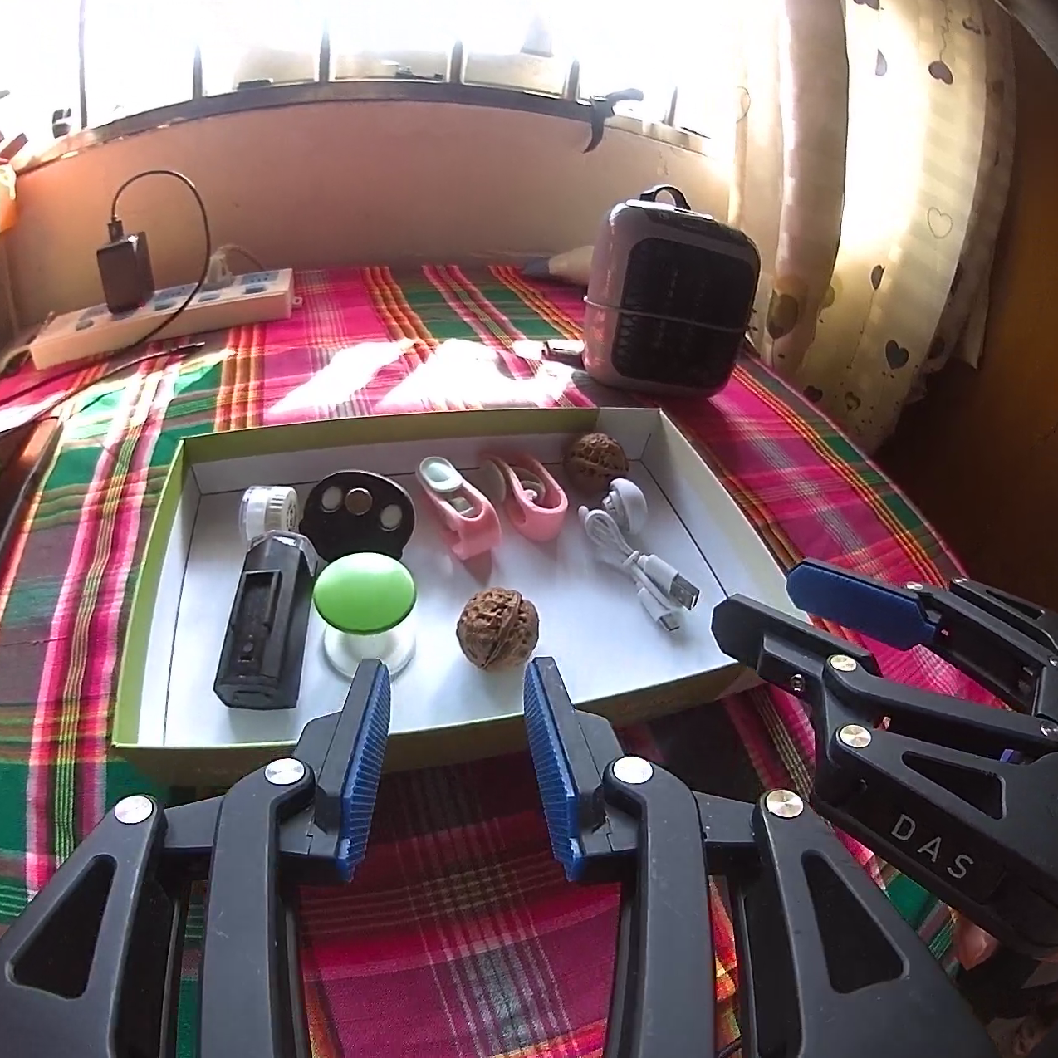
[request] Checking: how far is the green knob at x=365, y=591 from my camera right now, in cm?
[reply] Roughly 16.4 cm.
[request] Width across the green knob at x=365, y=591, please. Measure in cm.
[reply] Roughly 3.4 cm.
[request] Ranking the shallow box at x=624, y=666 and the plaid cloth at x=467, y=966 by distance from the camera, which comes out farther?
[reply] The shallow box.
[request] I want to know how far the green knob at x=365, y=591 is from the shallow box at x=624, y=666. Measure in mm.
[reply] Roughly 102 mm.
